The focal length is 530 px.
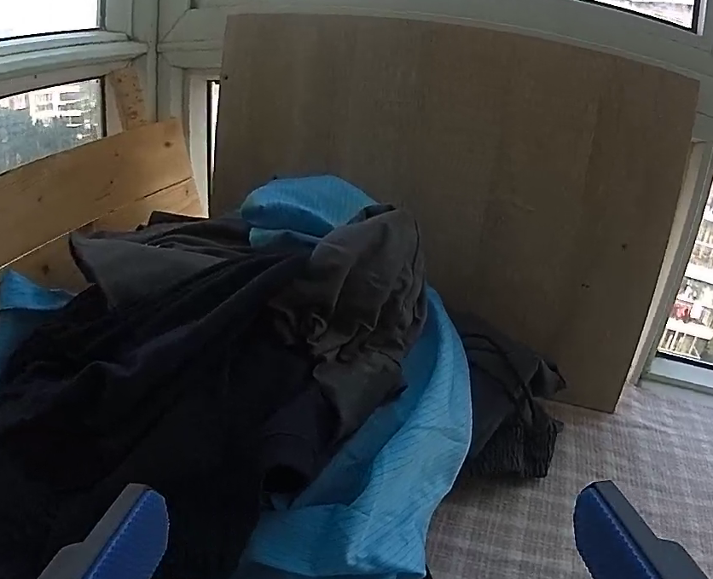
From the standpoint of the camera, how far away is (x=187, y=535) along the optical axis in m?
0.282

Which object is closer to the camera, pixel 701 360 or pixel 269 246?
pixel 269 246

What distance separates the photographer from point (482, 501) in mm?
447

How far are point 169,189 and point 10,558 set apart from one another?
52.7 centimetres

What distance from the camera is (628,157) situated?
0.487 m

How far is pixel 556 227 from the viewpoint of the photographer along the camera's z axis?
53.2cm

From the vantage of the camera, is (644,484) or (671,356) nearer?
(644,484)

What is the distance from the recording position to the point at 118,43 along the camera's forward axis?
590 millimetres

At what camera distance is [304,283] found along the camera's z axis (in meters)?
0.372

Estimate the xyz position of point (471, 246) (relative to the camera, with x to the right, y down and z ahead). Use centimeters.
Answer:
(12.6, -4.9, 57.1)

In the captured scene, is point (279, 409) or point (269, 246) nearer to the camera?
point (279, 409)

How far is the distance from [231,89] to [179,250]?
255mm

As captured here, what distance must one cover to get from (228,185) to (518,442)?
1.484 ft

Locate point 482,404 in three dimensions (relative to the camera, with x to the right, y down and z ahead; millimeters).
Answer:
(110, 100, 446)

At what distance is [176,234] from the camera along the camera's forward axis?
0.472 metres

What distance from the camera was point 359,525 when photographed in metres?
0.300

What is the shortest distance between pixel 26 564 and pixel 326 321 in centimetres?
27.1

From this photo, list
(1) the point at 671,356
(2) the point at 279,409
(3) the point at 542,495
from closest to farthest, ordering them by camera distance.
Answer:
(2) the point at 279,409, (3) the point at 542,495, (1) the point at 671,356

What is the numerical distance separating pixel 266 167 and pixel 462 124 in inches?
9.34

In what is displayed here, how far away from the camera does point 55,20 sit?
1.717 feet

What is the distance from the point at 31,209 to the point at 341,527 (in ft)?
1.461

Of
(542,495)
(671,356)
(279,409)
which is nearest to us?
(279,409)

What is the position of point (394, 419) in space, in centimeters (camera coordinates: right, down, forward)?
(2.8, 9.7, 38.7)
